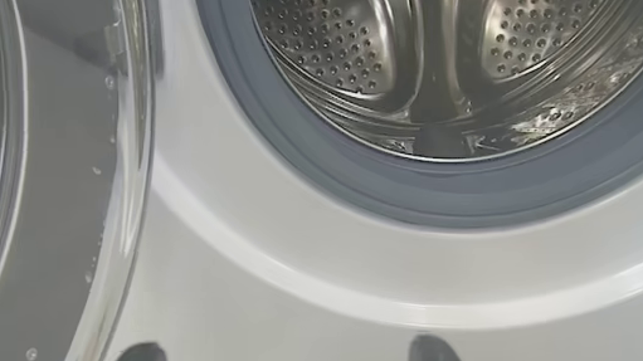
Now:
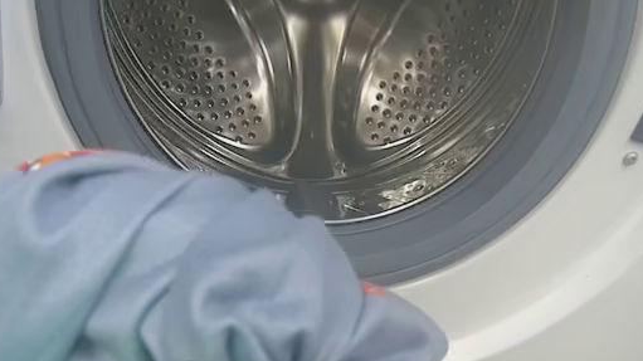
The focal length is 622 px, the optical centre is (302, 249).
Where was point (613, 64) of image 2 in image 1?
out of view
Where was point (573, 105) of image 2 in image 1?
out of view
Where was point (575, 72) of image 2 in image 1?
out of view
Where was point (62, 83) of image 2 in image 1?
[214, 44]
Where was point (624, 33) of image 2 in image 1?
out of view
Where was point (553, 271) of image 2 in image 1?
out of view
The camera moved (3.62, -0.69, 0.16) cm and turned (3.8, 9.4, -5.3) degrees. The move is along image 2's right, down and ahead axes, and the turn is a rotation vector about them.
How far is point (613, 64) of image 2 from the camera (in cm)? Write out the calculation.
In image 1: out of view, so can't triangulate
Depth by eye ≈ 34.7 cm
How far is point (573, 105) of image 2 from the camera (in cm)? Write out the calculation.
In image 1: out of view, so can't triangulate
Depth by eye ≈ 36.0 cm
